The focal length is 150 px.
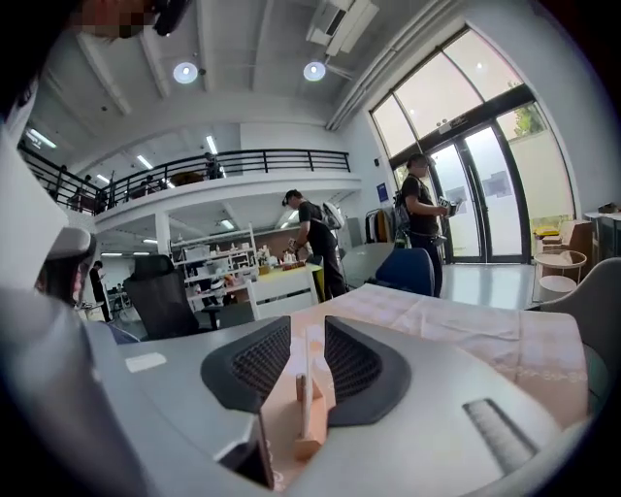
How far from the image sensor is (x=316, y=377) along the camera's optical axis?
0.22 meters

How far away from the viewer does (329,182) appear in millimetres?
3797

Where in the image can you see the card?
[308, 384]

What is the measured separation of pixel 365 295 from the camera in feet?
1.78

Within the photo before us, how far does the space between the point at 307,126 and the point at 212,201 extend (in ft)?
12.54

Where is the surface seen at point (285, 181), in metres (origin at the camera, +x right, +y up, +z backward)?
(-0.579, 1.583, -3.364)

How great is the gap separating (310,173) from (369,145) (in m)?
1.90

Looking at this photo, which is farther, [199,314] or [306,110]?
[306,110]

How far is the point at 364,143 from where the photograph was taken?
11.832 feet

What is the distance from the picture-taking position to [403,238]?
4.387ft

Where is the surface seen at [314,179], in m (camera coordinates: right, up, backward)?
(0.137, 1.739, -3.600)

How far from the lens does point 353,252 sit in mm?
3692

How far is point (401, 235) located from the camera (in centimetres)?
134.8

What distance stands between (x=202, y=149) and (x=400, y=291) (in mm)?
7545

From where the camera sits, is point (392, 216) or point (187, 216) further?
point (187, 216)

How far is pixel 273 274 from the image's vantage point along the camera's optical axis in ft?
5.41

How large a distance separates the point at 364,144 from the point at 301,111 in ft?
7.92
